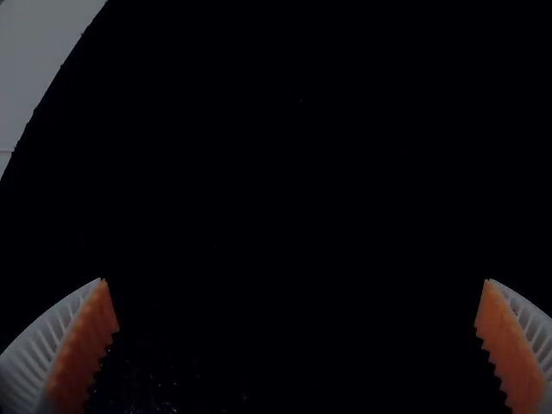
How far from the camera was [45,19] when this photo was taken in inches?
13.73

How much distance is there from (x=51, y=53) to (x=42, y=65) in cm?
1.3

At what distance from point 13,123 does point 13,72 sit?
7.1 centimetres

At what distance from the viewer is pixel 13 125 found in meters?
0.28

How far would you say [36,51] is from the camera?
324 millimetres

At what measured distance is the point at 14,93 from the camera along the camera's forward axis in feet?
0.98

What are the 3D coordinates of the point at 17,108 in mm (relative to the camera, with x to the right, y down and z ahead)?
(-216, -82, 291)

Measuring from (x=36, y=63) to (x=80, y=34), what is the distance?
4.5 cm

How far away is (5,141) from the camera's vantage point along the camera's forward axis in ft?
0.90

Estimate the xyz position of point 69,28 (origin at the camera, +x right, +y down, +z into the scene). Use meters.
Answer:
(-0.201, -0.163, 0.335)

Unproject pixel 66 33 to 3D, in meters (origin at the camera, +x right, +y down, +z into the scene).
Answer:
(-0.201, -0.157, 0.331)

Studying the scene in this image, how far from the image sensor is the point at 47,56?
1.043ft

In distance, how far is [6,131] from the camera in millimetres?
280

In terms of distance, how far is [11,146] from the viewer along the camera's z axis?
0.27m

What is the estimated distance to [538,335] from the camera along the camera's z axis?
2.83 inches
